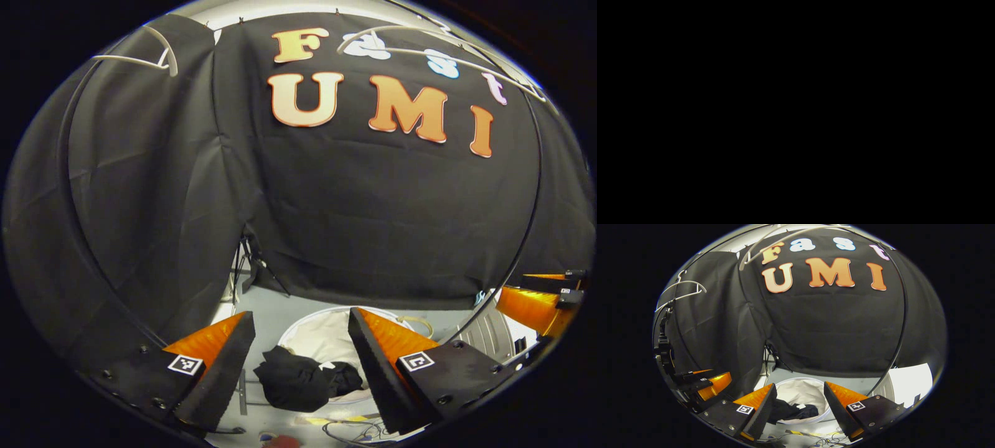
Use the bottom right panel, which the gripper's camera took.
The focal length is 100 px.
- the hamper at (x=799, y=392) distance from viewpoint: 671 millimetres.
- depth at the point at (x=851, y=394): 91 millimetres.
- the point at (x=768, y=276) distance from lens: 823 millimetres.
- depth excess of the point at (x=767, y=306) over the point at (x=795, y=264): 329 millimetres.
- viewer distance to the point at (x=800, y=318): 945 millimetres.
